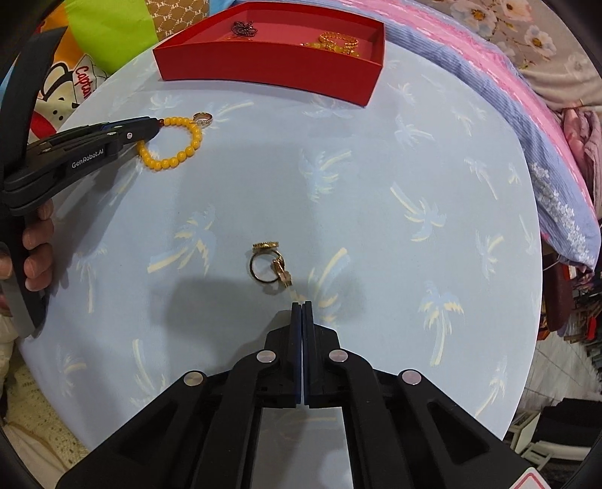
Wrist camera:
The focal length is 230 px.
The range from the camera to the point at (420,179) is 6.6 in.
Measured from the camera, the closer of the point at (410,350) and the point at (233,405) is the point at (233,405).
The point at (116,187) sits 5.6 in from the camera.
